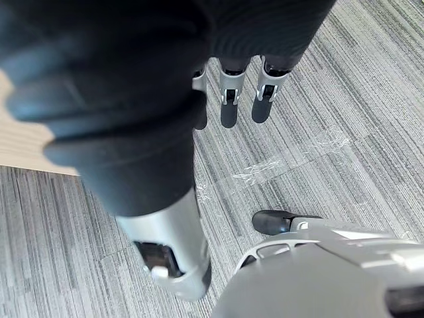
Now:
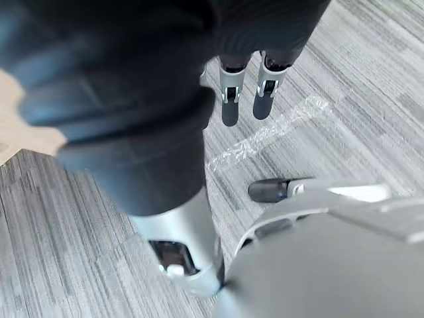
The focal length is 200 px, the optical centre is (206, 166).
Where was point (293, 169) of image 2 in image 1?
[301, 205]
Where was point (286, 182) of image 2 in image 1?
[290, 218]
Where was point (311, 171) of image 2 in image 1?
[319, 209]
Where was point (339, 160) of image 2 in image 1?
[350, 203]
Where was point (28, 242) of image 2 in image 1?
[40, 230]
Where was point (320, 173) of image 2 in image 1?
[328, 214]
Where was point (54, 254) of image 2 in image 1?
[62, 246]
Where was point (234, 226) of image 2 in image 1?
[234, 252]
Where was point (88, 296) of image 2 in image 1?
[91, 291]
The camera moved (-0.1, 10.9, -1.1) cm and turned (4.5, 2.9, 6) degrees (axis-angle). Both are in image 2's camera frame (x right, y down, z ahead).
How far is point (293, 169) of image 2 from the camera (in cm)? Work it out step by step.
In image 1: (301, 205)
Lens distortion: small
Corrected for the turn = (301, 205) rotated by (-4.5, -2.9, -6) degrees = (295, 211)
Shift in y = 211 − 169 = 42 px
Pixels from centre = 211 − 166 = 45 px
Depth = (focal length × move down − pixels from centre × move ahead) ÷ shift = (200 × 10.9 − 45 × (-1.1)) ÷ 42 = (2180 − (-49.5)) ÷ 42 = 2229.5 ÷ 42 = 53.1 cm
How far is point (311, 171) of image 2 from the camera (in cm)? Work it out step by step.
In image 1: (319, 209)
Lens distortion: small
Corrected for the turn = (319, 209) rotated by (-4.5, -2.9, -6) degrees = (312, 213)
Shift in y = 213 − 171 = 42 px
Pixels from centre = 213 − 166 = 47 px
Depth = (focal length × move down − pixels from centre × move ahead) ÷ shift = (200 × 10.9 − 47 × (-1.1)) ÷ 42 = (2180 − (-51.7)) ÷ 42 = 2231.7 ÷ 42 = 53.1 cm
